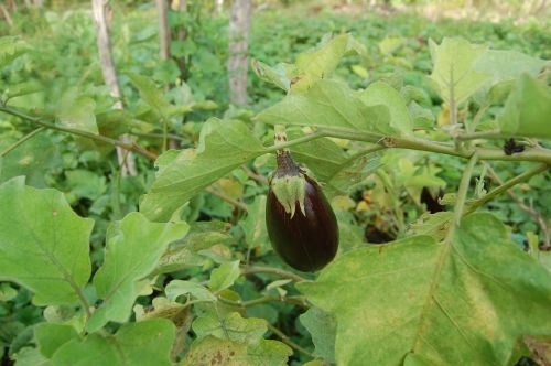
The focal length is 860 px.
In the real world, how wide is the hanging eggplant at (300,218)?
=> That'd be about 6.9cm.
How long does the hanging eggplant at (300,218) measure from end to end?
=> Looks like 13.1cm.
